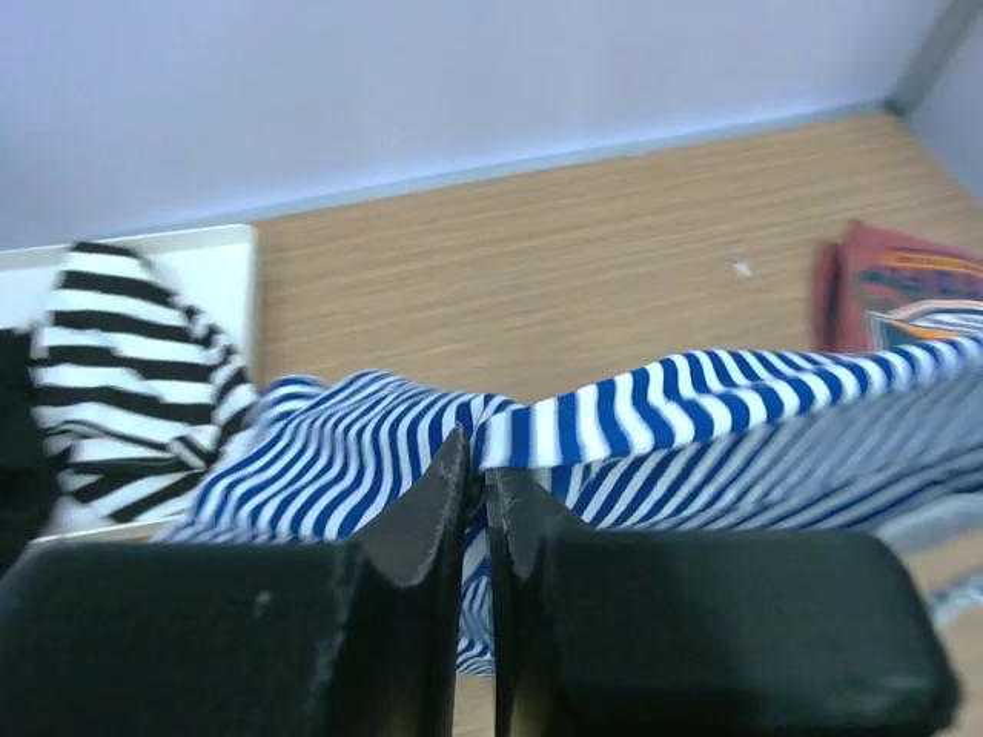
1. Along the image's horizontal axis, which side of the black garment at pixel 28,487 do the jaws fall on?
right
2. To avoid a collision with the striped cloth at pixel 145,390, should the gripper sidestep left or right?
right
